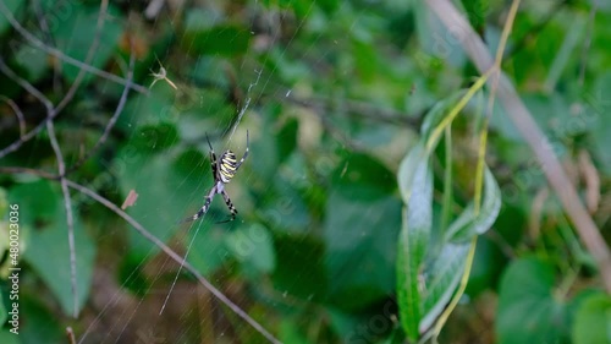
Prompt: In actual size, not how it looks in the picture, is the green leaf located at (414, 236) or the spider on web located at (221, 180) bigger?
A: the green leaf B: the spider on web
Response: A

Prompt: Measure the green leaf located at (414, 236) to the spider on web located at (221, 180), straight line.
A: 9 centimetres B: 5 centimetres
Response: A

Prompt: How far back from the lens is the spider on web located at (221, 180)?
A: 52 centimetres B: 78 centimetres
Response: A

